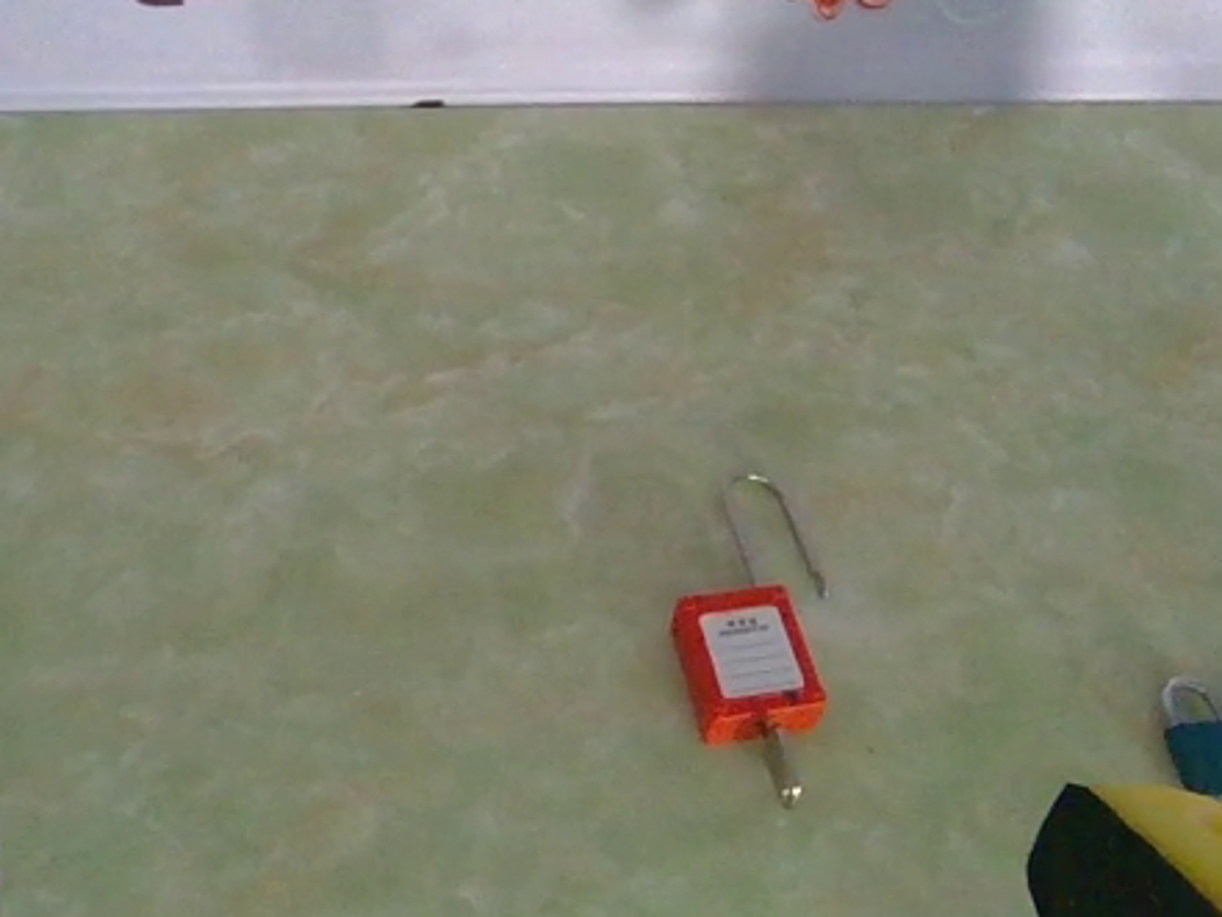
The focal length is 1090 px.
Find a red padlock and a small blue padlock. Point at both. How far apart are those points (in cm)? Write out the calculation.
Red padlock: pixel (741, 638), depth ≈ 35.8 cm
Small blue padlock: pixel (1215, 760), depth ≈ 34.6 cm
Difference in the image plane ≈ 15.5 cm
Depth difference = 35.8 - 34.6 = 1.2 cm
Total distance = sqrt(difference in the image plane^2 + depth difference^2) = sqrt(15.5^2 + 1.2^2) = 15.5 cm
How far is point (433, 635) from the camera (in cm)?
38.0
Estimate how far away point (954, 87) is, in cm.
57.7
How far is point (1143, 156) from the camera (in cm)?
55.7
